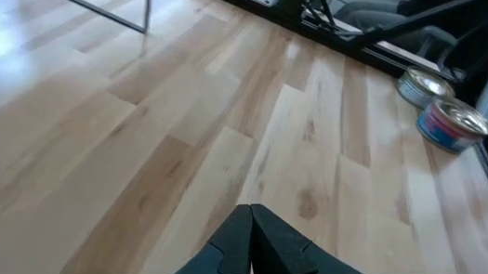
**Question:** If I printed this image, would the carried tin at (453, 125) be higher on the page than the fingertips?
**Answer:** yes

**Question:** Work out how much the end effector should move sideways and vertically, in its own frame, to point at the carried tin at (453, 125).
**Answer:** 30.7cm to the right / 3.2cm down

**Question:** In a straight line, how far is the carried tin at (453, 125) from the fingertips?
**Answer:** 44.0cm

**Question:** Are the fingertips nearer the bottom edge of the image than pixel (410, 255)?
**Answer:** no

